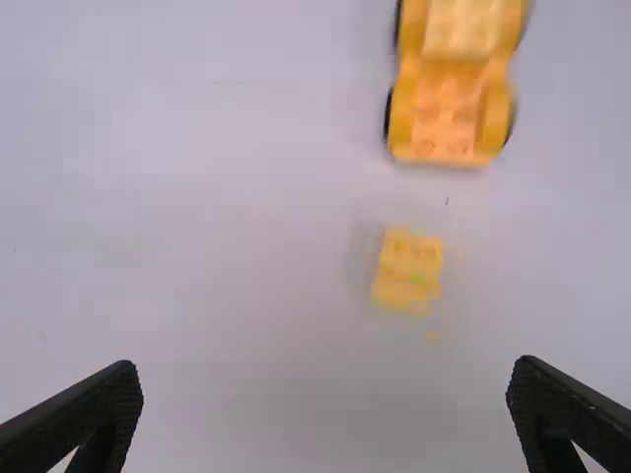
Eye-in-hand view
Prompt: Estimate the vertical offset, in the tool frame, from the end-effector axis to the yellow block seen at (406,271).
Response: Shift 3.4 cm down.

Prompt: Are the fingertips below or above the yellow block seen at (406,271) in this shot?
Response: The fingertips appear below the yellow block seen at (406,271) in the shot.

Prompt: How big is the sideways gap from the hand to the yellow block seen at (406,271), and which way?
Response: Should be 4.4 cm right.

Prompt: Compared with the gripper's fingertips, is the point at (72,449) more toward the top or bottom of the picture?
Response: The point at (72,449) is nearer the bottom of the picture than the gripper's fingertips.

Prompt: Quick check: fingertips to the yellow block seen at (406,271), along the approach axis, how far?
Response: 10.9 cm forward.

